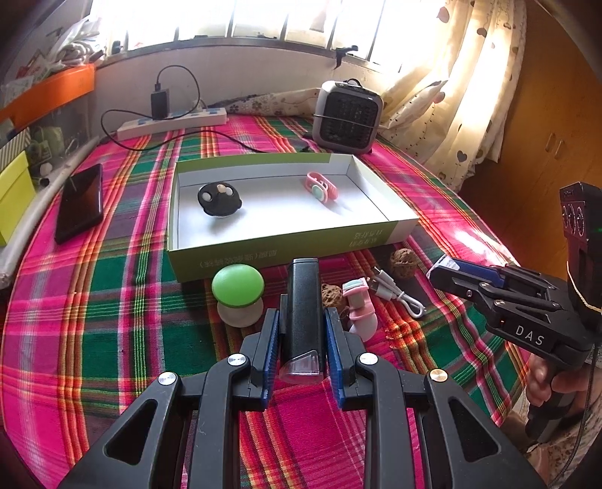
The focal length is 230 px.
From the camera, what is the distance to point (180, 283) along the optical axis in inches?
6.50

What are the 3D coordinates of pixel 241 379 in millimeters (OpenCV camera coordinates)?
(-20, 43, 70)

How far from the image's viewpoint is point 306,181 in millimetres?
275

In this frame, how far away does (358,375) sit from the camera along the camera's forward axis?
0.237ft

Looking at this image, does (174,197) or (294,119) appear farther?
(294,119)

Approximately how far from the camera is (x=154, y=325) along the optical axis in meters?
0.137

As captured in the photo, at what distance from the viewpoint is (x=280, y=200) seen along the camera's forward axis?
255mm

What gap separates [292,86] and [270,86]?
62 millimetres

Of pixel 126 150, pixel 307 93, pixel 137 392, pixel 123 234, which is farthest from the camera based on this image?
pixel 307 93

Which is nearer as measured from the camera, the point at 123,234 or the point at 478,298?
the point at 478,298

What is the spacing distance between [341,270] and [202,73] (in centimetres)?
58.5

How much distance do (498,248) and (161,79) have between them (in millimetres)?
823

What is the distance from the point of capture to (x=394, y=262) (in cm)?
19.6

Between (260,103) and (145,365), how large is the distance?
1.908ft

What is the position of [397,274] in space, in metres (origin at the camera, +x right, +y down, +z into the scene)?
(0.087, 0.017, 0.196)

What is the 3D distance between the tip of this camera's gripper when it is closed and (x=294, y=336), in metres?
0.032

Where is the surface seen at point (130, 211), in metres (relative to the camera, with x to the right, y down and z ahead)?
(-0.191, -0.050, 0.207)

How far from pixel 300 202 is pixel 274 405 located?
20.8 centimetres

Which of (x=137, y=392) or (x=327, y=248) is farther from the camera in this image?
(x=327, y=248)

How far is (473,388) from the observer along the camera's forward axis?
13.6cm

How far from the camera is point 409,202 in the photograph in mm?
320

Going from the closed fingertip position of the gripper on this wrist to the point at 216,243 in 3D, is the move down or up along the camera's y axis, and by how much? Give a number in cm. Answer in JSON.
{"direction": "up", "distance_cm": 4.3}

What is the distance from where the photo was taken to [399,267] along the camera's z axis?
0.193m

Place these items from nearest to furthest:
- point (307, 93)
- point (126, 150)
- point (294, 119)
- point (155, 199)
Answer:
point (155, 199) → point (126, 150) → point (307, 93) → point (294, 119)

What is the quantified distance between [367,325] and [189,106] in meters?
0.629

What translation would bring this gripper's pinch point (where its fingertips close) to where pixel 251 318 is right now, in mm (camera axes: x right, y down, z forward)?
(-32, 7, 16)

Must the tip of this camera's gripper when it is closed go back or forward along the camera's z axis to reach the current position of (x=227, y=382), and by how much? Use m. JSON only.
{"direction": "back", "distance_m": 0.066}
